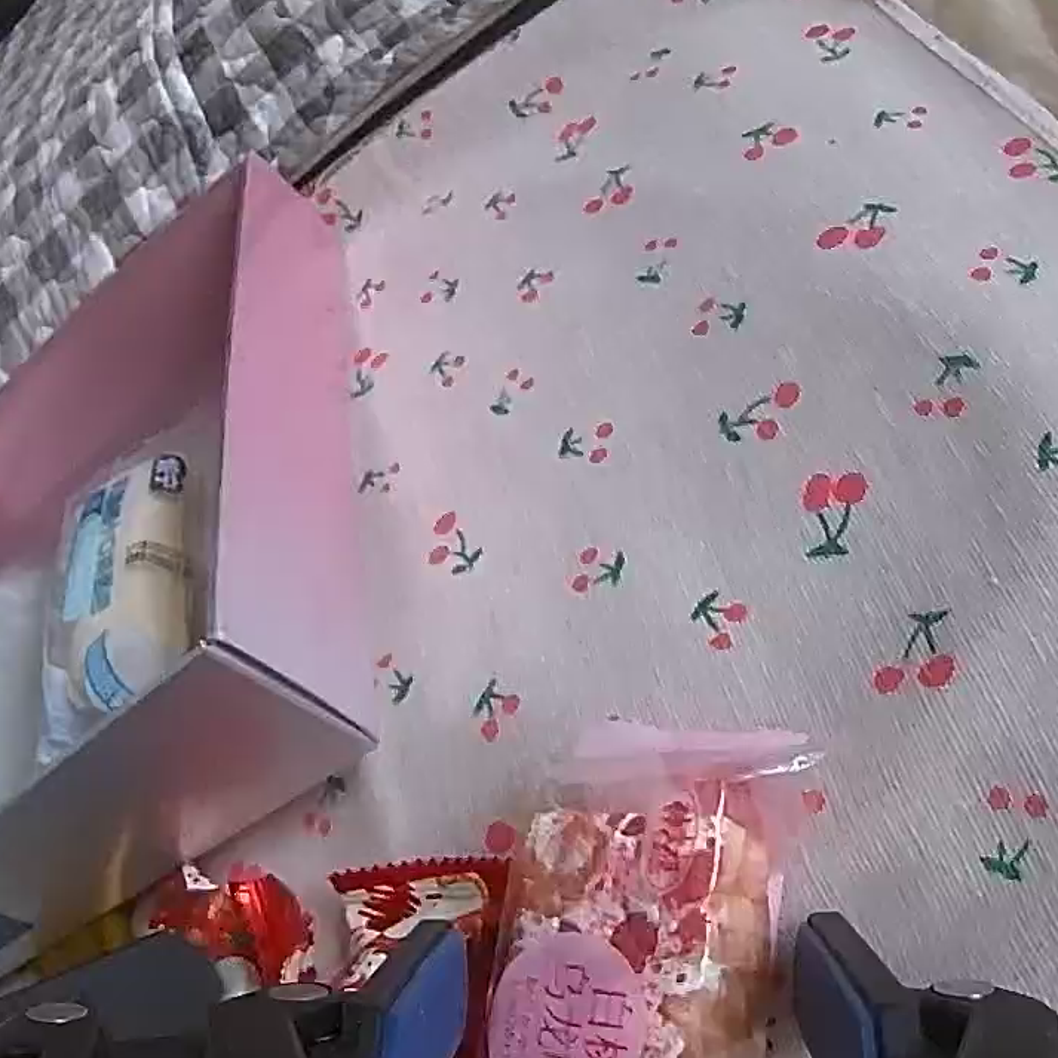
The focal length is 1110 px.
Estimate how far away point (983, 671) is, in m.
0.168
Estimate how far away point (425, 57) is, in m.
0.310
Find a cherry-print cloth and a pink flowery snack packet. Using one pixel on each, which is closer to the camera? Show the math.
Cherry-print cloth: pixel (779, 383), depth ≈ 21.3 cm
Pink flowery snack packet: pixel (638, 959), depth ≈ 14.9 cm
Comparison: 14.9 < 21.3
Closer to the camera: pink flowery snack packet
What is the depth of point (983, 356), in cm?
19.0
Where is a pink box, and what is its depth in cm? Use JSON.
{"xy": [153, 791], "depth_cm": 21.0}
